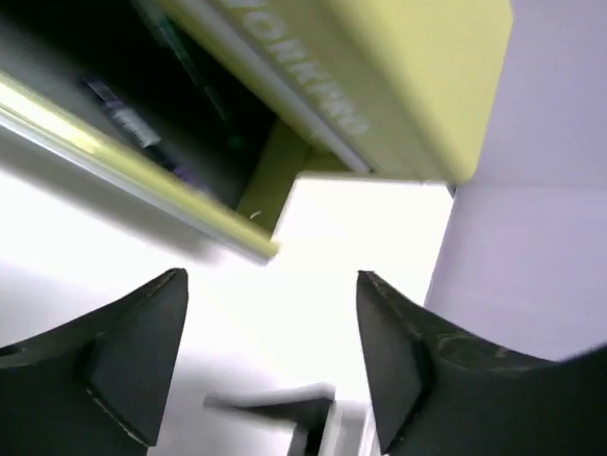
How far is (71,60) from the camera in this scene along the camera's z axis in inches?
10.34

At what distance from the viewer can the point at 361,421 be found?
205 millimetres

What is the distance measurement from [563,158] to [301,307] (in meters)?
0.562

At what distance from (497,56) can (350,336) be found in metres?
0.396

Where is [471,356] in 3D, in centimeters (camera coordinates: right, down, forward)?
(2.9, 2.2, 7.2)

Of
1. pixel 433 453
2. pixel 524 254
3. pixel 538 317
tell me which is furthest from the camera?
pixel 524 254

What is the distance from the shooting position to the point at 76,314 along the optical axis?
11.27 inches

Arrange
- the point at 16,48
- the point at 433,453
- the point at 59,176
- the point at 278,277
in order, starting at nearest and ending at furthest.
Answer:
the point at 433,453, the point at 16,48, the point at 59,176, the point at 278,277

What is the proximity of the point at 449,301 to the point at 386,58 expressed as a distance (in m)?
0.703

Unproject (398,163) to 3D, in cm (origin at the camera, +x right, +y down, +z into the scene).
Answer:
(6.8, -4.6, 29.6)

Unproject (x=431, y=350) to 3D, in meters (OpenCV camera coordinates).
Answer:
(0.024, 0.023, 0.077)

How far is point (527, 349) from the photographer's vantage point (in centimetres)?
71.2

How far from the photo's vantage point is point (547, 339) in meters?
0.704

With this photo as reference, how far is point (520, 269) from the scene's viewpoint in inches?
30.56

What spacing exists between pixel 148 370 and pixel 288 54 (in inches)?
6.65

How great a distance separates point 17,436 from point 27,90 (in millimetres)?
253

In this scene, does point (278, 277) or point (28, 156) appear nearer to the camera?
point (28, 156)

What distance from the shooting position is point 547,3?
0.492 meters

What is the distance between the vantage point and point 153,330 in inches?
4.34

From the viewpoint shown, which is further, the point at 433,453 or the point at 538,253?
the point at 538,253

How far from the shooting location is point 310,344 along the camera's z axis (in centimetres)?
50.4

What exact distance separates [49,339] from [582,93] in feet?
2.323

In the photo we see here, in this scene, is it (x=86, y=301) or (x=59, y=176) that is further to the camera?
(x=86, y=301)
